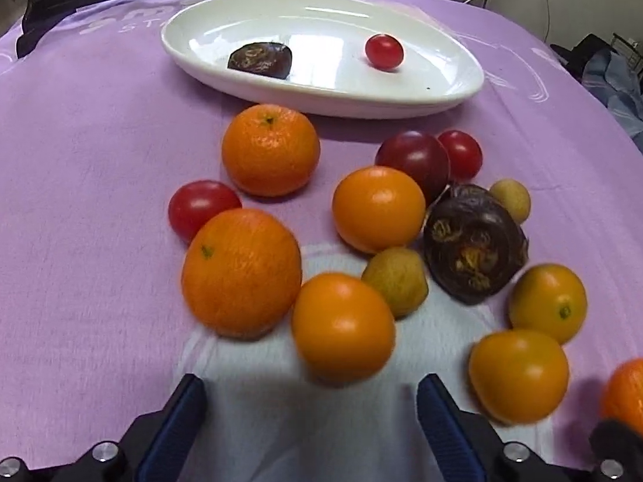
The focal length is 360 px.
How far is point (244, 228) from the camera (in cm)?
11.3
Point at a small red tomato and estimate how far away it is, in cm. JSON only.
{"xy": [197, 201], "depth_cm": 13.3}
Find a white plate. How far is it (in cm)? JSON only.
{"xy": [327, 30], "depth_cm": 27.8}
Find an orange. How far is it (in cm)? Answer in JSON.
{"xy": [243, 267], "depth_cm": 10.8}
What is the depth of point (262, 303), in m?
0.112
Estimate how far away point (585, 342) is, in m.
0.150
